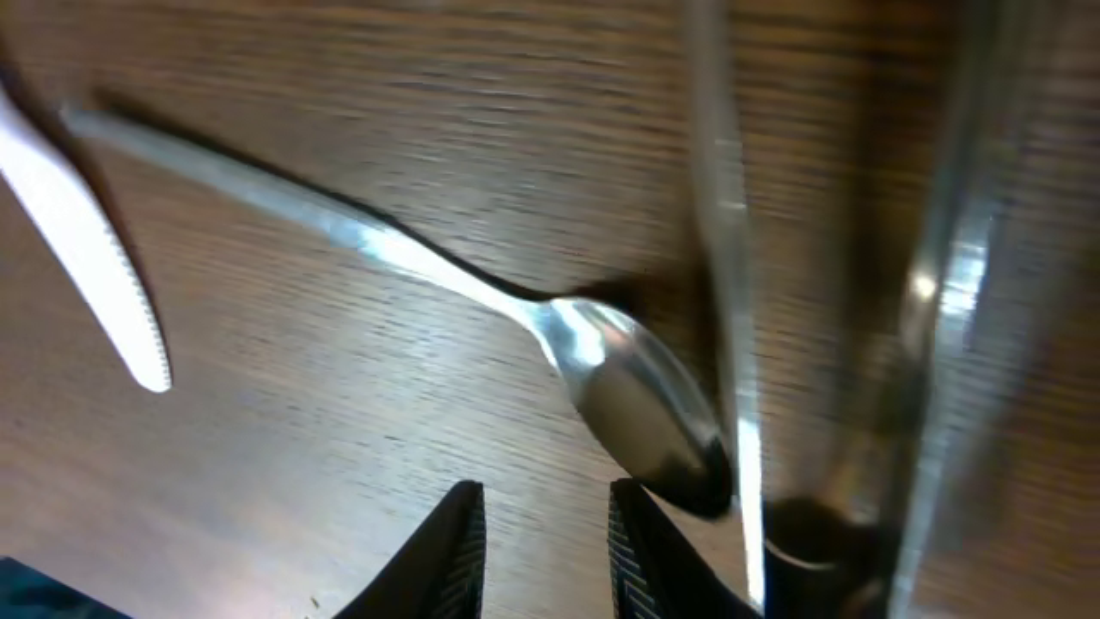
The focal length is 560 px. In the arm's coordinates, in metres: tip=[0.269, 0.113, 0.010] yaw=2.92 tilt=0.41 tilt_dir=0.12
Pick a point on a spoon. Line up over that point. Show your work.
Spoon: at (636, 394)
Spot straight below the gripper: (584, 431)
Gap right in the image ≈ 0.010 m
Gap up in the image ≈ 0.012 m
Image right, in the arm's axes = (cos(yaw), sin(yaw)) = (cos(2.92), sin(2.92)) = (-0.976, 0.220)
Image up, in the arm's axes = (-sin(yaw), cos(yaw)) = (-0.220, -0.976)
Move = gap right × image right + gap up × image up = 0.010 × (-0.976, 0.220) + 0.012 × (-0.220, -0.976) = (-0.012, -0.010) m
New position = tip + move = (0.269, 0.113) + (-0.012, -0.010) = (0.257, 0.103) m
Distance to move = √((-0.012)² + (-0.010)²) = 0.016 m
Lined up before moving (within 0.02 m)? 0.016 < 0.02, so yes
